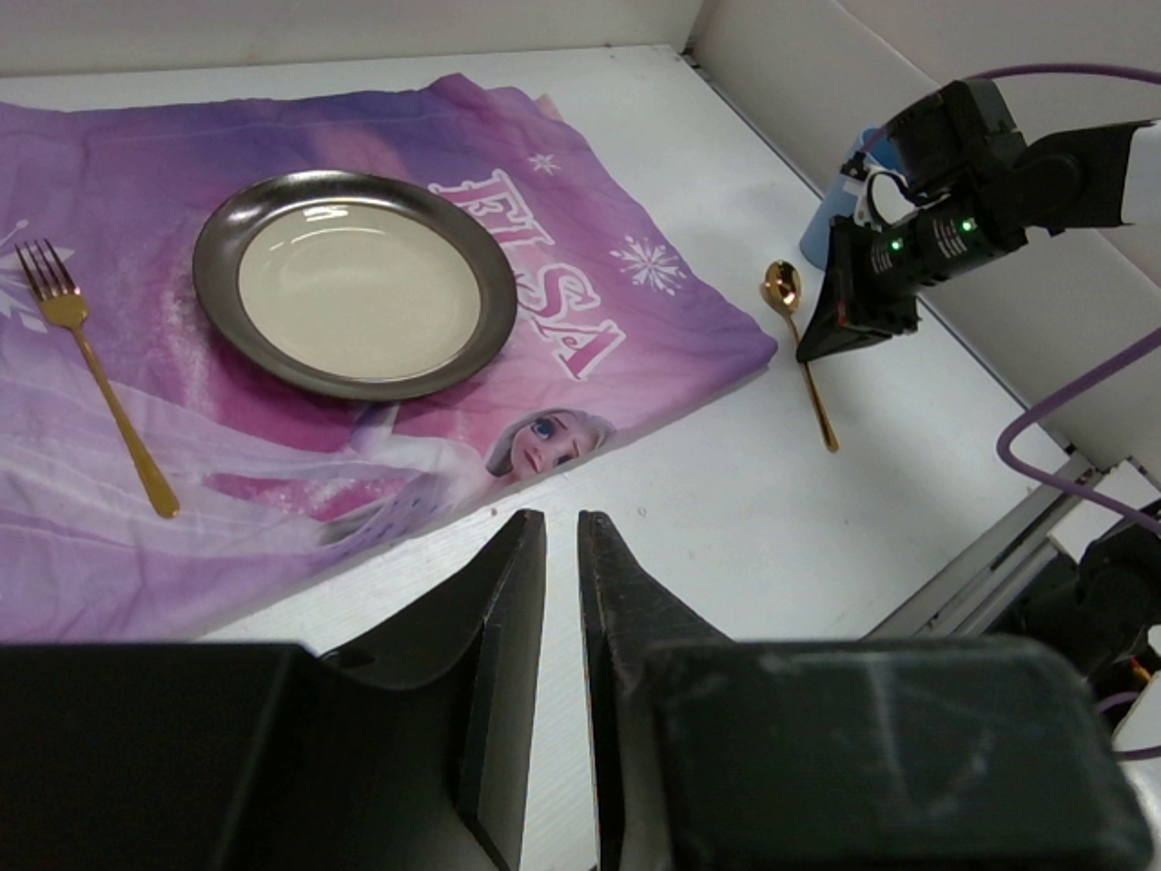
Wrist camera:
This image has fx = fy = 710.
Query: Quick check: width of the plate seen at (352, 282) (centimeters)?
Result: Something like 22 centimeters.
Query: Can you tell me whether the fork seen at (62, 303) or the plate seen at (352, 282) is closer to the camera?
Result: The fork is the nearer one.
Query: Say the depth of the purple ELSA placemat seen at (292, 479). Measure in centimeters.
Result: Roughly 43 centimeters.
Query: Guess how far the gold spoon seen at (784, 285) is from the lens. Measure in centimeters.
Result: Somewhere near 69 centimeters.
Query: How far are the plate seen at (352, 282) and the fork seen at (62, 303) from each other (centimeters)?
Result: Around 18 centimeters.
